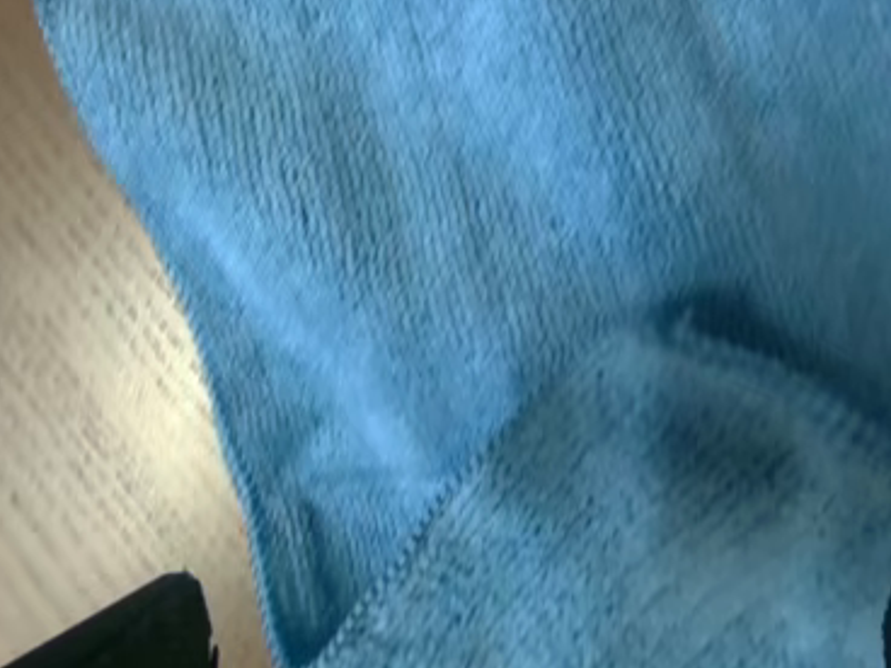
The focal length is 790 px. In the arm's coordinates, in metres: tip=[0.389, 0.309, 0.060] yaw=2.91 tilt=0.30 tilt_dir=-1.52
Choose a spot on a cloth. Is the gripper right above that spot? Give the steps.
Cloth: pixel (744, 289)
Spot straight below the gripper: (557, 501)
Offset right in the image ≈ 0.034 m
Offset up in the image ≈ 0.038 m
Image right, in the arm's axes = (cos(yaw), sin(yaw)) = (cos(2.91), sin(2.91)) = (-0.973, 0.230)
Image up, in the arm's axes = (-sin(yaw), cos(yaw)) = (-0.230, -0.973)
Move = offset right × image right + offset up × image up = 0.034 × (-0.973, 0.230) + 0.038 × (-0.230, -0.973) = (-0.042, -0.029) m
New position = tip + move = (0.389, 0.309) + (-0.042, -0.029) = (0.347, 0.280) m
Length of the move = √((-0.042)² + (-0.029)²) = 0.051 m
Lined up (within 0.02 m)? 0.051 ≥ 0.02, so no
